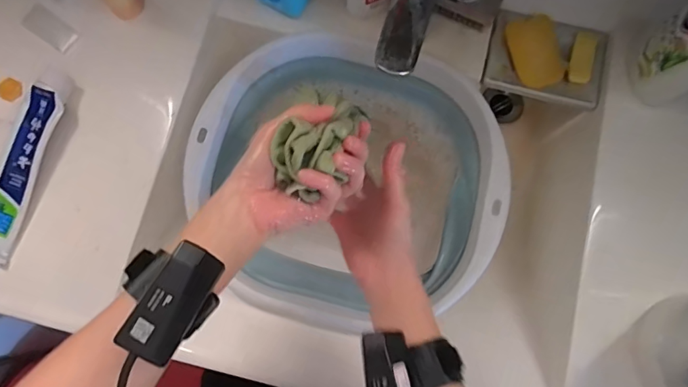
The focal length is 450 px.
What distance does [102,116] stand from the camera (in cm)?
52.8

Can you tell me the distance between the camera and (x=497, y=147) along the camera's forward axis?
50.6 cm

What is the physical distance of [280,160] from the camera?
1.088ft

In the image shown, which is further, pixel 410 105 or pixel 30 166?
pixel 410 105

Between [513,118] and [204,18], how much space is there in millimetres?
469

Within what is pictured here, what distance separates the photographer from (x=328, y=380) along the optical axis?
470 millimetres

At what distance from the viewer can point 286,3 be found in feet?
1.732

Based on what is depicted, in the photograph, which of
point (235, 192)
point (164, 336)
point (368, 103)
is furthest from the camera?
point (368, 103)

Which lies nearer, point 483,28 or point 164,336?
point 164,336

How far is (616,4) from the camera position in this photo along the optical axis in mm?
538

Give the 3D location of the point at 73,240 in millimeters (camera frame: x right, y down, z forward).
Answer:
(-315, 55, 525)

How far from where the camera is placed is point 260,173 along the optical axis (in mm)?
335

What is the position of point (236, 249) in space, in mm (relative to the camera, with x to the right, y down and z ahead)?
(-77, 41, 325)

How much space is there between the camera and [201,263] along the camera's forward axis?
26.9 cm

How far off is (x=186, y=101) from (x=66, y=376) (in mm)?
331

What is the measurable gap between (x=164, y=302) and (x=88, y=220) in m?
0.341

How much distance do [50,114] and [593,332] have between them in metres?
0.624

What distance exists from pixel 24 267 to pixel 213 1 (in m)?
0.379

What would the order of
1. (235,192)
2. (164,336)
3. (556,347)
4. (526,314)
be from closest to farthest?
(164,336) < (235,192) < (556,347) < (526,314)

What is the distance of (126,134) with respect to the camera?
1.803 feet

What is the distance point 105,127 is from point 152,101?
6.3cm

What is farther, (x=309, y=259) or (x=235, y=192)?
(x=309, y=259)

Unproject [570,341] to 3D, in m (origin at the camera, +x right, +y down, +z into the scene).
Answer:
(0.236, 0.154, 0.469)
